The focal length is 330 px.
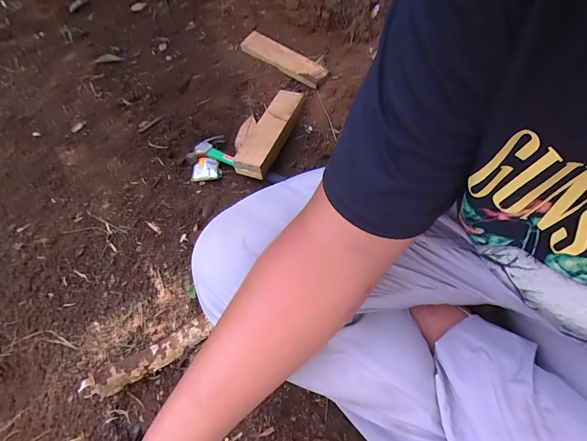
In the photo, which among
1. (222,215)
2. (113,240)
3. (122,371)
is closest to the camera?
(222,215)

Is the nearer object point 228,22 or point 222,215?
point 222,215

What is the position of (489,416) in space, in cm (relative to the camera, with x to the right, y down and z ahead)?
(20.5, 20.5, 34.7)

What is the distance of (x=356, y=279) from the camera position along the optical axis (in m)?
0.292

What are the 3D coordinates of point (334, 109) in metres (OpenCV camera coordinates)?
(0.094, -0.255, 0.762)

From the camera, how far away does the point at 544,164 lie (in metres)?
0.208

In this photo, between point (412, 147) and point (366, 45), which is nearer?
point (412, 147)

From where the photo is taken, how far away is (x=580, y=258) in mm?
221

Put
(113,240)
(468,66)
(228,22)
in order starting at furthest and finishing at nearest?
(228,22) → (113,240) → (468,66)

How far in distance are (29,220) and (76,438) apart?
0.399 m

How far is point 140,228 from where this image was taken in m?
0.622

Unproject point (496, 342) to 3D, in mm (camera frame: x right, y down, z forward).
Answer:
(238, 143, 388)

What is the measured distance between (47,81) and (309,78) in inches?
26.70

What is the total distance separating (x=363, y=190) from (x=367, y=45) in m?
0.689

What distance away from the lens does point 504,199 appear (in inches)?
9.52

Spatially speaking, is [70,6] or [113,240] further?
[70,6]

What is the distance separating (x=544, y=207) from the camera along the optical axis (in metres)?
0.233

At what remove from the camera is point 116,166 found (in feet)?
2.323

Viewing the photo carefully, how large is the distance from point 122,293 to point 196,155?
0.325m

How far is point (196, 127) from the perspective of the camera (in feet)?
2.559

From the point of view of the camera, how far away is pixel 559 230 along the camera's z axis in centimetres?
22.9

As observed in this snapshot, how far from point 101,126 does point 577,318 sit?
2.972 ft

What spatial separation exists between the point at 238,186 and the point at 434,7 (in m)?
0.551
